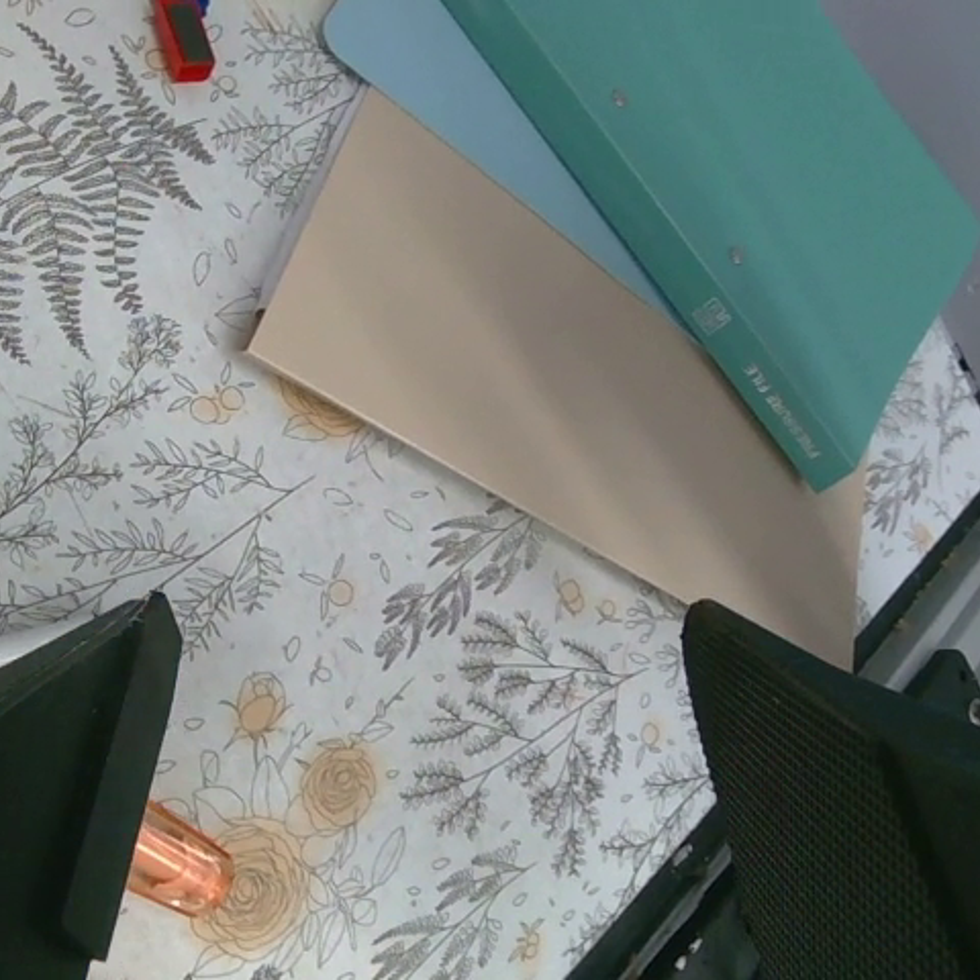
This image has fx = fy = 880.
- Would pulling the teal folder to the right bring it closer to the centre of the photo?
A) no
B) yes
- A) no
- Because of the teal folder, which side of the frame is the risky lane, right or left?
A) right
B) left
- A) right
